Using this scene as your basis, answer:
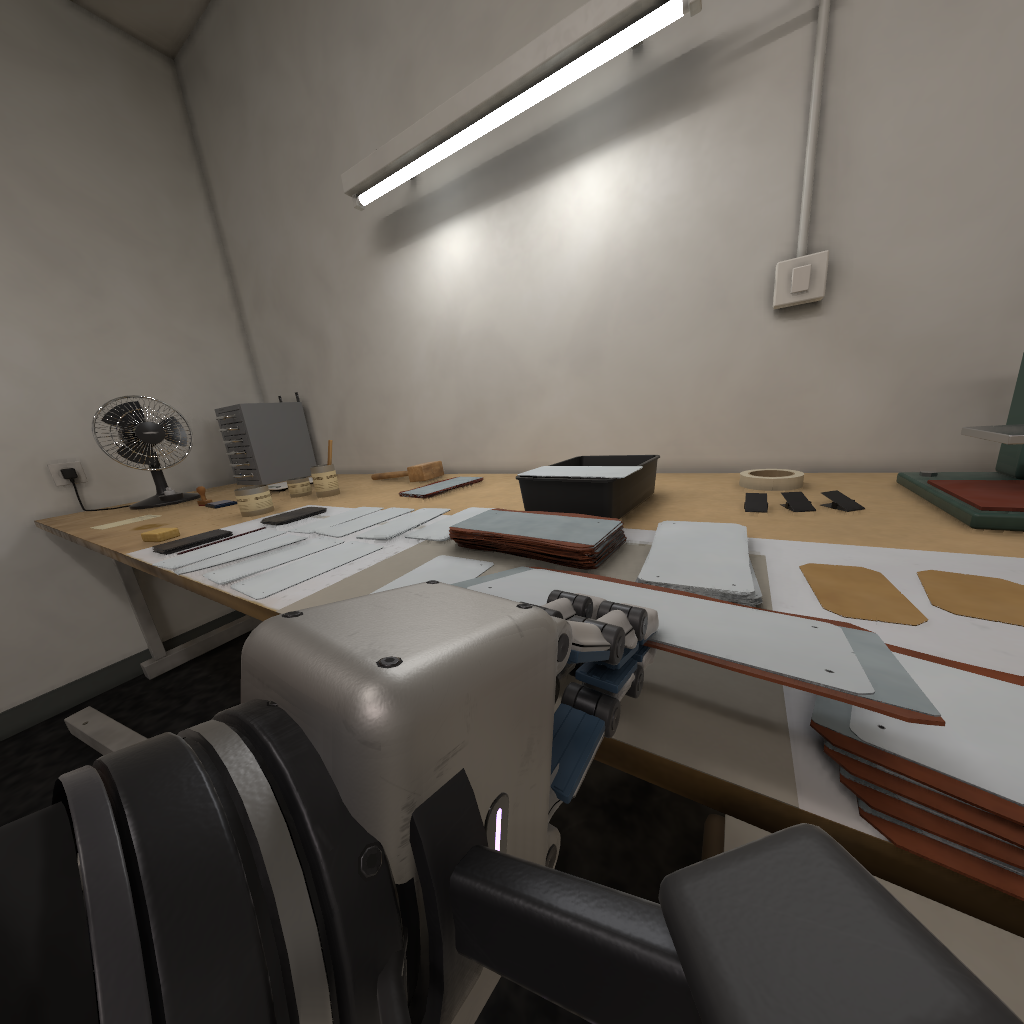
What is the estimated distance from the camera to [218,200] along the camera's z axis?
1723 millimetres

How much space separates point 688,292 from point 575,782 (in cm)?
107.3

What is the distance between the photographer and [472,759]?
0.225ft

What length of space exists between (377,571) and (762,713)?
18.46 inches

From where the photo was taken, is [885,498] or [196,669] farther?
[196,669]

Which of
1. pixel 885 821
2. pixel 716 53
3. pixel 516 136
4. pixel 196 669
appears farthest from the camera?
pixel 196 669

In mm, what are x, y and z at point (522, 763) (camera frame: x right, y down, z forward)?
(2, 58, 84)

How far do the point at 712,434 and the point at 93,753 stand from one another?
2.18 m

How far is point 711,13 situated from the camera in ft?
2.45

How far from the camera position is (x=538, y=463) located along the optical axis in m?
1.23

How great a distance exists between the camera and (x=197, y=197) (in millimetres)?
1712

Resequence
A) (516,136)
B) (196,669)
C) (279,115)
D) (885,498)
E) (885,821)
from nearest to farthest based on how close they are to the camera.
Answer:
(885,821)
(885,498)
(516,136)
(279,115)
(196,669)

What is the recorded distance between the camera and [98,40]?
1.43 metres

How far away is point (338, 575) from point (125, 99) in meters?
2.42

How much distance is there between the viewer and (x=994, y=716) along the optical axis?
0.678 ft

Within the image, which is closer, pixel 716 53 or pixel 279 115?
pixel 716 53

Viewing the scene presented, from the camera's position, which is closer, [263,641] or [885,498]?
[263,641]

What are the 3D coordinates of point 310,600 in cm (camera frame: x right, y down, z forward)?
(-25.6, 11.2, 46.5)

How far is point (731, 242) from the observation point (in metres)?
0.83

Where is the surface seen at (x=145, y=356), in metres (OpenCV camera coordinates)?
(-1.592, -0.676, 1.591)

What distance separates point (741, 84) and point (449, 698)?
1.24 m

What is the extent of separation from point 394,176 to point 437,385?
0.59 meters

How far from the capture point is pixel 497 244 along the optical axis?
110.0 cm
